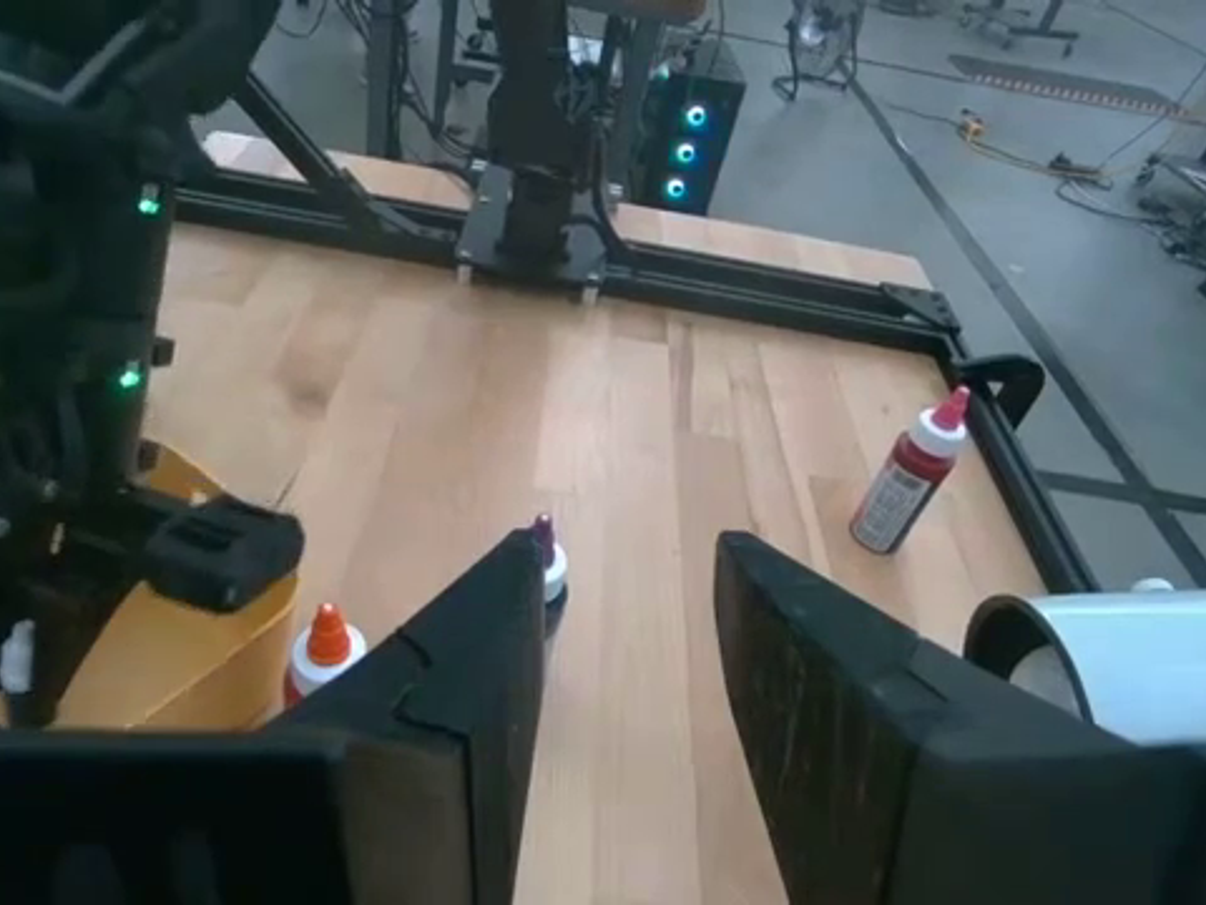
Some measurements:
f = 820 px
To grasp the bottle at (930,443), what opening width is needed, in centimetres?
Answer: 3.4 centimetres.
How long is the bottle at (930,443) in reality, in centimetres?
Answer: 11.6 centimetres.
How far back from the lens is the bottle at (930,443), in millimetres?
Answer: 473 millimetres.
